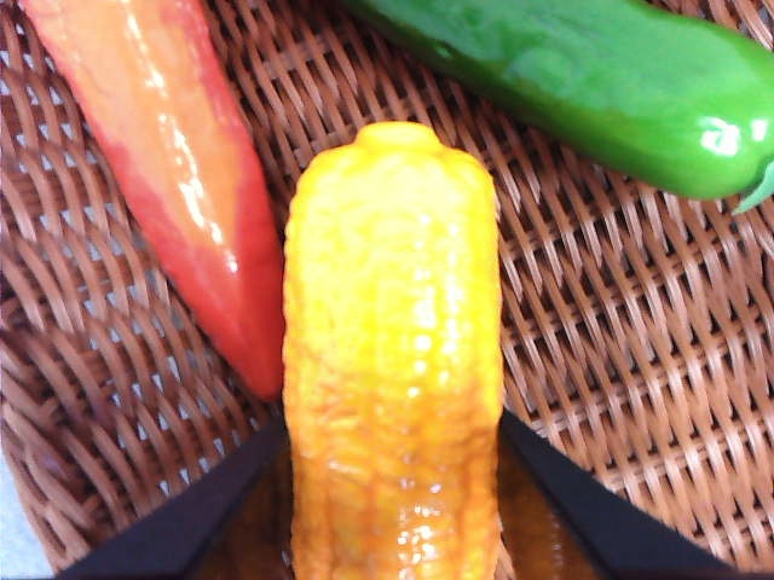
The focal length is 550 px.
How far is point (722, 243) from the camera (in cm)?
13.8
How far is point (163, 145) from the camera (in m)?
0.12
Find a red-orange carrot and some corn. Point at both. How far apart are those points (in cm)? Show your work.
Red-orange carrot: pixel (183, 181), depth ≈ 12.1 cm
Corn: pixel (393, 364), depth ≈ 9.2 cm
Difference across the image ≈ 5.9 cm
Depth difference = 12.1 − 9.2 = 2.9 cm
Total distance = √(difference across the image² + depth difference²) = √(5.9² + 2.9²) = 6.6 cm
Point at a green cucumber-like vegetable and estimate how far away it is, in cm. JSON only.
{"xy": [581, 85], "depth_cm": 11.0}
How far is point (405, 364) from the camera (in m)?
0.09
